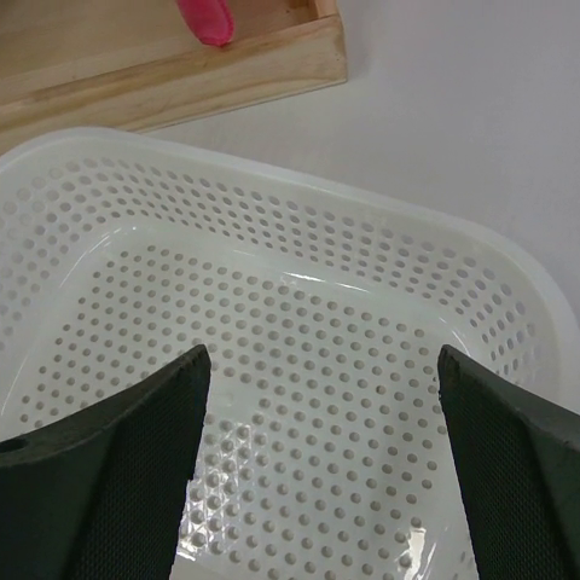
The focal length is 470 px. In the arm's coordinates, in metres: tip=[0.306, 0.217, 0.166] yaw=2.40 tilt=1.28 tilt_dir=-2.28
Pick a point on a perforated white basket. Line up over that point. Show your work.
Perforated white basket: pixel (108, 250)
Going straight down, the gripper lands at: (349, 424)
Error right in the picture ≈ -0.176 m
Error up in the picture ≈ 0.129 m
Picture right, in the arm's axes = (cos(yaw), sin(yaw)) = (cos(2.40), sin(2.40)) = (-0.737, 0.675)
Picture up, in the arm's axes = (-sin(yaw), cos(yaw)) = (-0.675, -0.737)
Move = error right · picture right + error up · picture up = -0.176 · (-0.737, 0.675) + 0.129 · (-0.675, -0.737) = (0.043, -0.214) m
New position = tip + move = (0.306, 0.217) + (0.043, -0.214) = (0.349, 0.003) m
Distance to move = √(0.043² + (-0.214)²) = 0.218 m
Lined up already (within 0.02 m)? 0.218 ≥ 0.02, so no
